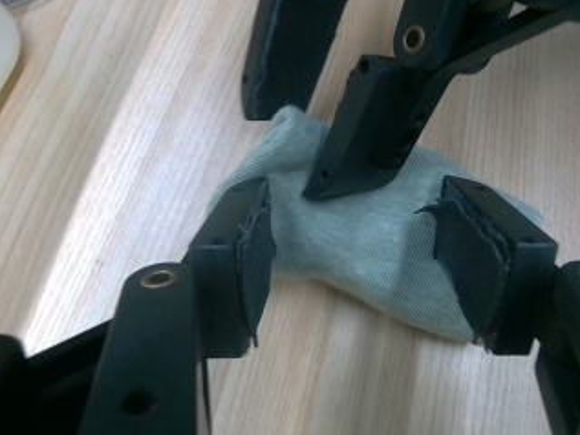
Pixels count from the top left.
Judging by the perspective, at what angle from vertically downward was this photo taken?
about 20 degrees
